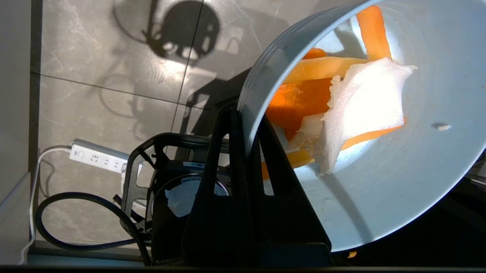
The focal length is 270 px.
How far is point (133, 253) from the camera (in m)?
1.06
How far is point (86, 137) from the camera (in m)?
0.82
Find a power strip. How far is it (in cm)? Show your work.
Position in the image: (89, 154)
Opposite edges: (95, 166), (101, 146)
Span in pixels = √((101 - 95)² + (166 - 146)²) = 21 px
Real span ≈ 6.4 cm
Depth = focal length × real span / span in pixels = 270 × 6.4 / 21 = 82.3 cm
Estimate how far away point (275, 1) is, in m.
0.73
